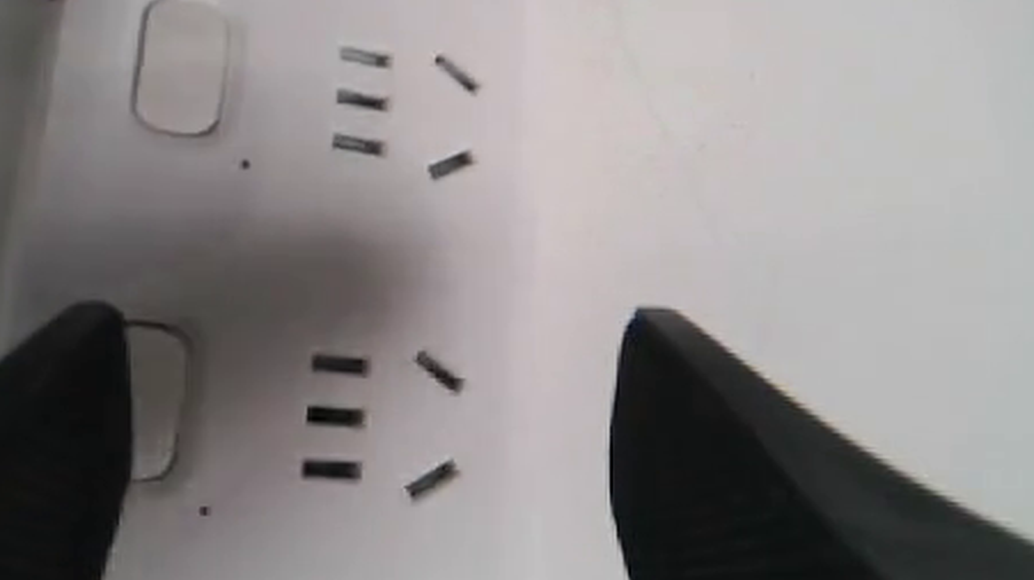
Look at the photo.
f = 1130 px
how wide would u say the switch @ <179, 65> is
1.1 centimetres
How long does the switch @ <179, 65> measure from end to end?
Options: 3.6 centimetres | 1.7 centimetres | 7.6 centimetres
1.7 centimetres
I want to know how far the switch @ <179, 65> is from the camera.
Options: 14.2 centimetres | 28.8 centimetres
14.2 centimetres
